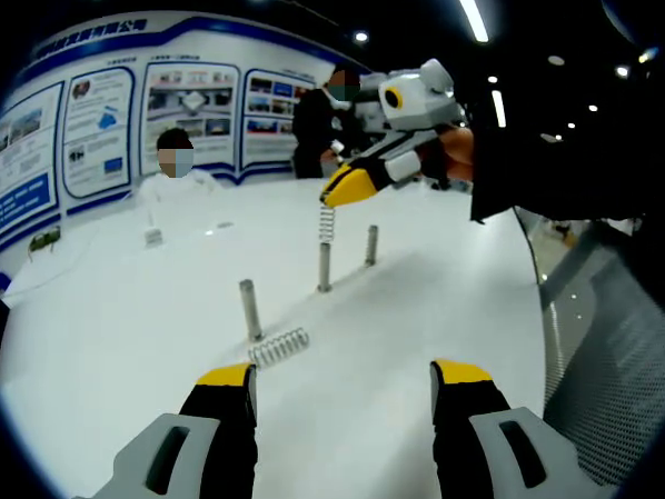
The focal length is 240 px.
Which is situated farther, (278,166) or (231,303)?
(278,166)

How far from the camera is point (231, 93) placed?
1744 mm

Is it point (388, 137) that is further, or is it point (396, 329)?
point (388, 137)

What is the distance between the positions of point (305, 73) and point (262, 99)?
2.217ft

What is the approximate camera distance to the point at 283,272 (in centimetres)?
31.0

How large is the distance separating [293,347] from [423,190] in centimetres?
126.6

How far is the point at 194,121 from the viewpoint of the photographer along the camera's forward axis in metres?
1.606

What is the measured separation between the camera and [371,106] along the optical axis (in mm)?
2747

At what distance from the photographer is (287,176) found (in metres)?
2.610

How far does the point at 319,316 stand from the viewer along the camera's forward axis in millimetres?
233

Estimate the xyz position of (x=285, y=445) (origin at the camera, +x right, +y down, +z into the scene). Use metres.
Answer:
(-0.031, 0.121, 0.107)

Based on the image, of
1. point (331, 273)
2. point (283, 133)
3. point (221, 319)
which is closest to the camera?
point (221, 319)

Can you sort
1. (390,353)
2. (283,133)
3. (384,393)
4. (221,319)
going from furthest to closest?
(283,133)
(221,319)
(390,353)
(384,393)

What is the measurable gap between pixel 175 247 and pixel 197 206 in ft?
1.220

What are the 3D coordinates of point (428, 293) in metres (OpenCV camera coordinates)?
(0.121, 0.056, 0.276)

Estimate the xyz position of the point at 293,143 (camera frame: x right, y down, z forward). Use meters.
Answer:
(-0.459, -1.217, 2.497)

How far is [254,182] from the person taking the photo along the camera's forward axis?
7.647ft

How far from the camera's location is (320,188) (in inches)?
40.14

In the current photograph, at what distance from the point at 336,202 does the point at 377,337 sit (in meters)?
0.133

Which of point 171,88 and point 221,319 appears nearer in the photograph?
point 221,319

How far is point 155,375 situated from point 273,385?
106mm

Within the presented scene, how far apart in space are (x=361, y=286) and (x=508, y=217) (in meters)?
0.986

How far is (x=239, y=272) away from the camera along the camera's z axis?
30.4 cm
